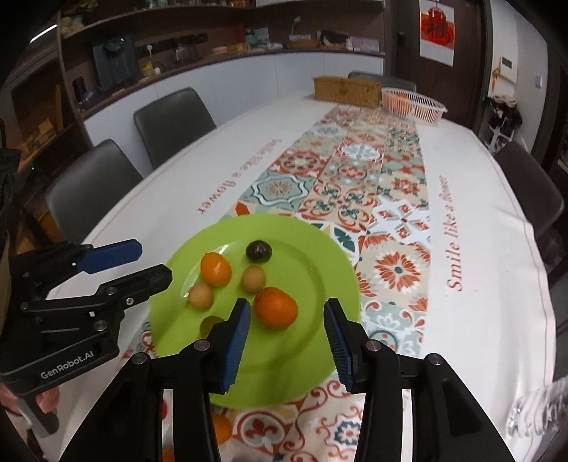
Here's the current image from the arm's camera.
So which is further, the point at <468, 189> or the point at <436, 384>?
point at <468, 189>

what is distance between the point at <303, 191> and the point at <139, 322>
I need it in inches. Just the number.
11.8

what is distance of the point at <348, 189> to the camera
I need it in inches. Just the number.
13.1

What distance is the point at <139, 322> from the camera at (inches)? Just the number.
8.3

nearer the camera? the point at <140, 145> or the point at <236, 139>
point at <236, 139>

